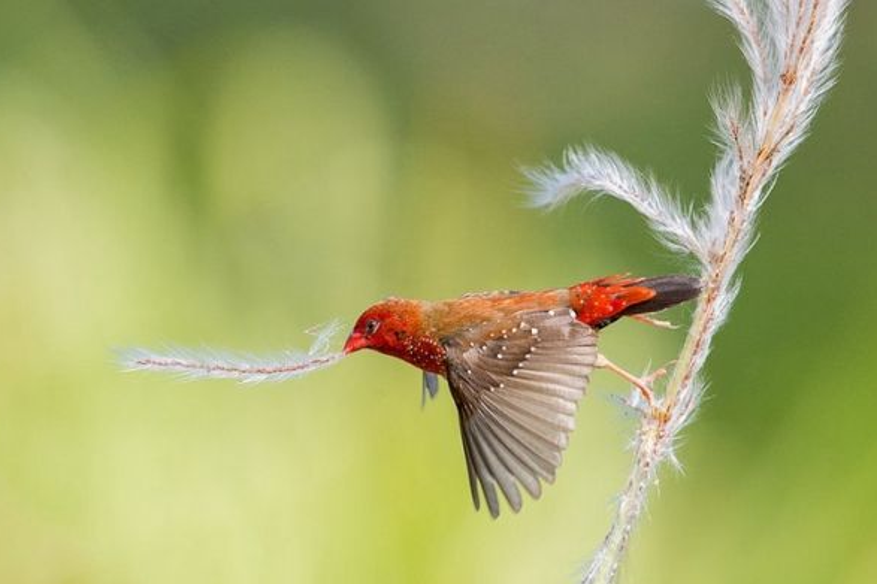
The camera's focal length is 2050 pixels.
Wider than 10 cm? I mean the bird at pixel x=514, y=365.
no

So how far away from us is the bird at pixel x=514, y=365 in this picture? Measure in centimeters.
56.0 cm

